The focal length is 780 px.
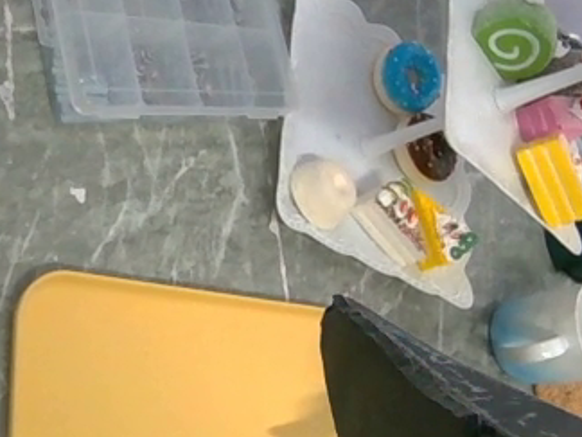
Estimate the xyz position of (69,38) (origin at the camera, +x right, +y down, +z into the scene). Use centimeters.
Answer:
(-14.2, -11.5, 47.9)

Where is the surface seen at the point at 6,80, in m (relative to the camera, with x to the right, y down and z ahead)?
(-0.184, -0.090, 0.480)

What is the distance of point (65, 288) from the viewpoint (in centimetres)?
47.2

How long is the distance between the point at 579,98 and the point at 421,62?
164 mm

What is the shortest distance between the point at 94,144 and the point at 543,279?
0.563 metres

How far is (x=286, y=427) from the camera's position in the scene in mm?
578

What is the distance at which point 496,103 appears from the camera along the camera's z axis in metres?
0.634

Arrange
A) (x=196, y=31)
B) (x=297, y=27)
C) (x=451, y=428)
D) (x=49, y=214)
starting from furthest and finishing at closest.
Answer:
(x=297, y=27) → (x=196, y=31) → (x=49, y=214) → (x=451, y=428)

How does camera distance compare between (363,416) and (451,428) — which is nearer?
(451,428)

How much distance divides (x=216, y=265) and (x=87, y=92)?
164 mm

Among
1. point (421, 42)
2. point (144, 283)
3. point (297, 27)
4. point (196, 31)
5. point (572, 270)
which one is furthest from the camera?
point (572, 270)

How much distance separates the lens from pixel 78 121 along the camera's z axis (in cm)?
50.2

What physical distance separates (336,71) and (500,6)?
147mm

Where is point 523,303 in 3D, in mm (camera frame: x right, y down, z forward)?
(214, 80, 791)

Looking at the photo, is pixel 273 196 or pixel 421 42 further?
pixel 421 42

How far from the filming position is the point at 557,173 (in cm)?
63.0

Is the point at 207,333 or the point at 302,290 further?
the point at 302,290

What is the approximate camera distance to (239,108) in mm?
573

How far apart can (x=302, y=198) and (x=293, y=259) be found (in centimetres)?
4.9

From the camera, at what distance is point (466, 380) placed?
10.7 cm

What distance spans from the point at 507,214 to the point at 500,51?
279 millimetres

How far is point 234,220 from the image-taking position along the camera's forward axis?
1.953 ft

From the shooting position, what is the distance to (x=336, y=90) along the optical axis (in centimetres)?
71.3
